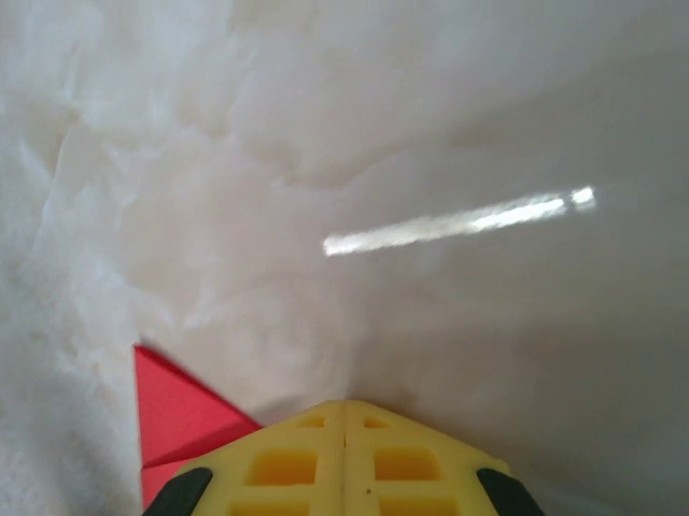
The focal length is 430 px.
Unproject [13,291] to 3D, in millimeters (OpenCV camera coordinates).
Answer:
(-152, 13, 191)

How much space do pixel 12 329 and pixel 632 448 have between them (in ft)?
0.820

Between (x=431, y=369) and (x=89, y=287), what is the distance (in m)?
0.127

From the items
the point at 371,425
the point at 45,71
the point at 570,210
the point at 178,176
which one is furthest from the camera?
the point at 45,71

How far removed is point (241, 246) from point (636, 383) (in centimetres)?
8.0

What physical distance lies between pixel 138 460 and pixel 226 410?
72 mm

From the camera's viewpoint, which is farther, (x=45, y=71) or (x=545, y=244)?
(x=45, y=71)

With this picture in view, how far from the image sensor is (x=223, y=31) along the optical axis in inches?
3.45

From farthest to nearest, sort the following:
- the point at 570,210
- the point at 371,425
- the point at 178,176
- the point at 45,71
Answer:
the point at 45,71 → the point at 178,176 → the point at 371,425 → the point at 570,210

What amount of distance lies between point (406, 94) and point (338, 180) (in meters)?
0.020

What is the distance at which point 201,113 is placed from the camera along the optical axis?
9.7cm

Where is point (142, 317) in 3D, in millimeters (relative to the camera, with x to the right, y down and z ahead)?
(-63, 17, 132)

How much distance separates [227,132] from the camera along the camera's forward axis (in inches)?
3.69

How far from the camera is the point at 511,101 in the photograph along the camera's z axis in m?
0.061

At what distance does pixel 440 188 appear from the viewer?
2.75 inches

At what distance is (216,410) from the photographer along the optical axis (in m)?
0.118

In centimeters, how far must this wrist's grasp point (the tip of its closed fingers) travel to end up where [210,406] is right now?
4.7

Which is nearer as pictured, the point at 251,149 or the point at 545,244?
the point at 545,244

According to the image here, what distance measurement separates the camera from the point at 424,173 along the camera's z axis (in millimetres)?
71

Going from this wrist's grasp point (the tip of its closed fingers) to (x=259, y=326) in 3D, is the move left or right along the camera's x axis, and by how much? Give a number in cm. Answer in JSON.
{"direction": "left", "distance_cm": 2.1}

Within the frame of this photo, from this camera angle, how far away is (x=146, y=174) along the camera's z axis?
0.373 feet

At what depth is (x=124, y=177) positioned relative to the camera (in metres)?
0.120

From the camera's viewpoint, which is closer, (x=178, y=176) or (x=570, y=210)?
(x=570, y=210)

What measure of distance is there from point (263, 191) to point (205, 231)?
23 mm

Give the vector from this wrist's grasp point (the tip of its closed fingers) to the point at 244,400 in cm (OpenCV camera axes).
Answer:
(-2.7, 0.2, 1.9)

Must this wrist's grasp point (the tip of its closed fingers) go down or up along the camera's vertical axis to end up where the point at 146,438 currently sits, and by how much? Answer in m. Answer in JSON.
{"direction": "down", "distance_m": 0.025}

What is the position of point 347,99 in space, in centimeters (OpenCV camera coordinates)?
(0.0, -2.9, 7.6)
